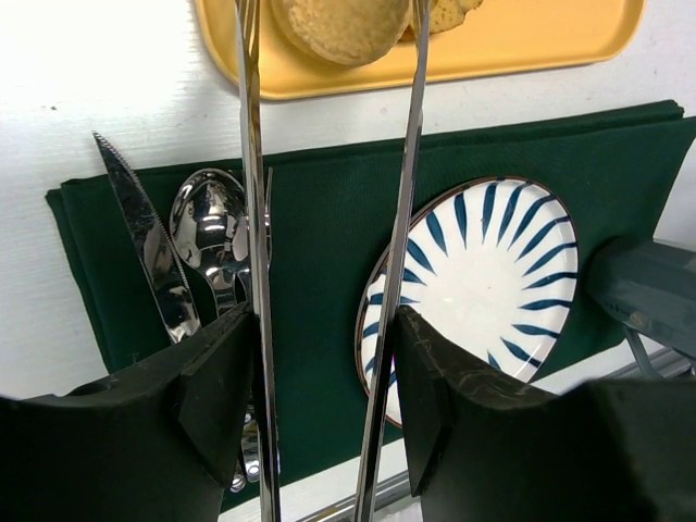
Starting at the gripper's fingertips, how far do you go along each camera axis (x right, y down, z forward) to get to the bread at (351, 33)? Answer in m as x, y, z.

(0.011, -0.120, 0.040)

